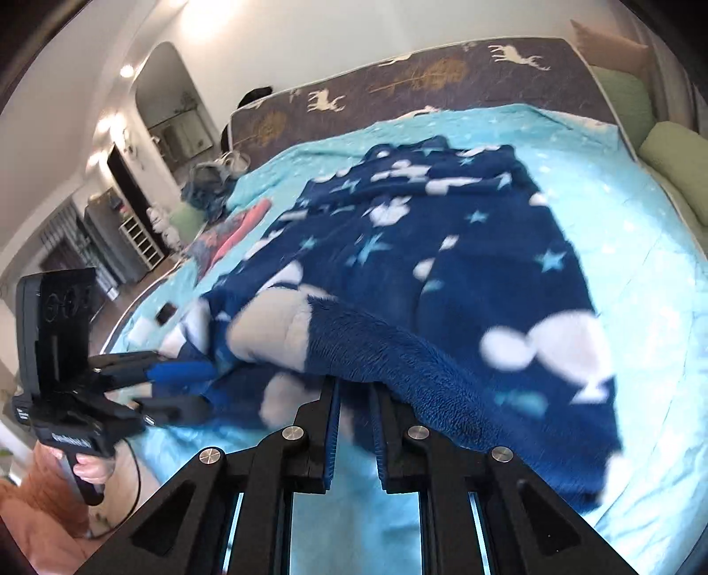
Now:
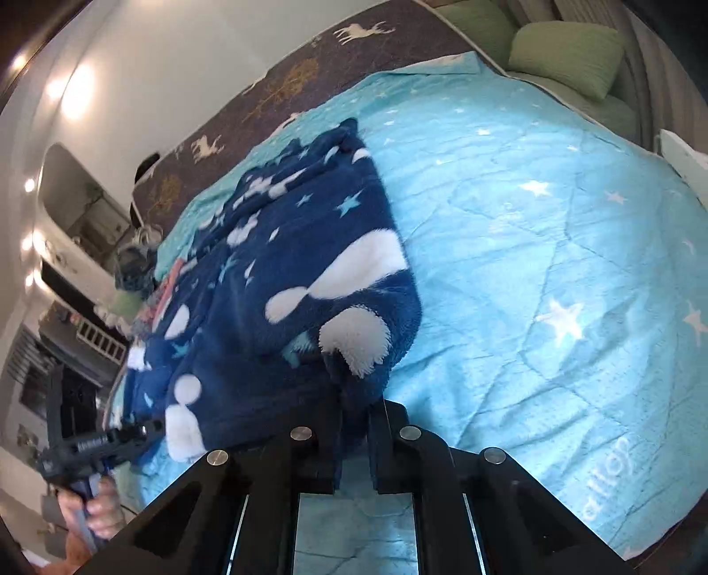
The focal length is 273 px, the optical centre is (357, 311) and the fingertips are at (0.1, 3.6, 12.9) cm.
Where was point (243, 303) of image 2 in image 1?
[419, 310]
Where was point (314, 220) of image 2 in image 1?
[505, 255]
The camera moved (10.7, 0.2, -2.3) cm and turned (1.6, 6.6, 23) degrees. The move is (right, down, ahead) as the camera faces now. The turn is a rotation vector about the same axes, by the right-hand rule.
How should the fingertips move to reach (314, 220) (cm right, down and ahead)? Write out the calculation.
In image 1: (505, 255)
Lens distortion: too large to triangulate
Estimated depth ≈ 22.1 cm
Right of the camera ≈ -3.7 cm
Down from the camera ≈ -7.7 cm
Offset = (right, down, depth) - fingertips = (-3.7, -7.7, 22.1) - (0.1, 3.6, 12.9) = (-3.8, -11.3, 9.2) cm
Would the fingertips close on that exact spot? no
